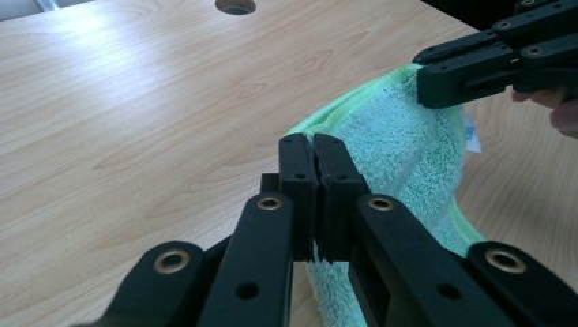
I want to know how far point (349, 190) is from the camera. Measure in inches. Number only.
3.1
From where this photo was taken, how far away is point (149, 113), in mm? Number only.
236
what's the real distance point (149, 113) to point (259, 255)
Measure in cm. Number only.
21.5
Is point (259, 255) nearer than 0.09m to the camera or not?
Yes
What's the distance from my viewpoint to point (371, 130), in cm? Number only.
12.9
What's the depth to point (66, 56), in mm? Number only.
263
